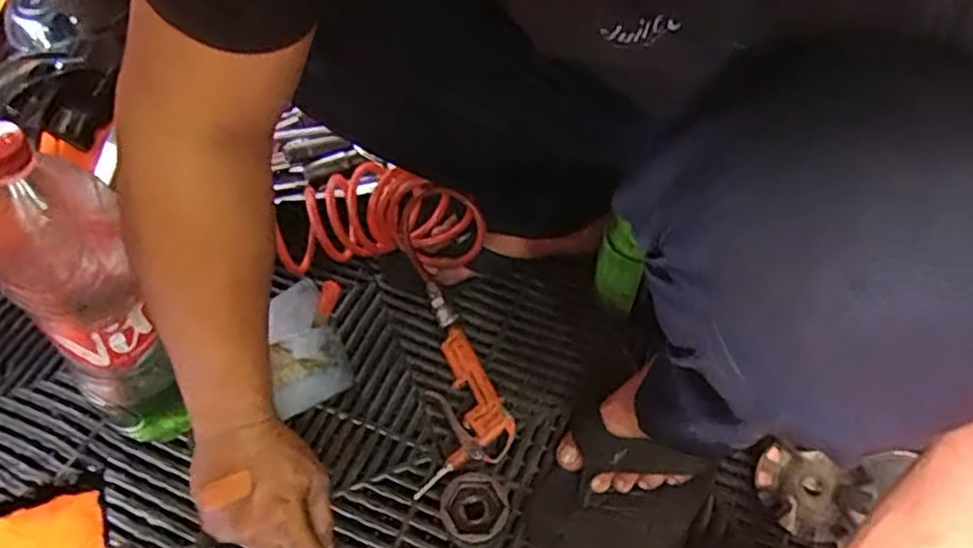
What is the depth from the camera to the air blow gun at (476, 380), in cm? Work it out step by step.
Opposite edges: (432, 281), (416, 500)
Real span across the line of sight ≈ 19.6 cm
Span in the image = √((432 - 416)² + (500 - 281)²) = 220 px
Focal length ≈ 700 px
Depth = focal length × real span / span in the image = 700 × 19.6 / 220 = 62.4 cm
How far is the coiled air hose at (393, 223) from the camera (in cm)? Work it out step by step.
Opposite edges: (276, 232), (483, 245)
Real span across the line of sight ≈ 20.5 cm
Span in the image = √((483 - 276)² + (245 - 232)²) = 207 px
Depth = focal length × real span / span in the image = 700 × 20.5 / 207 = 69.3 cm
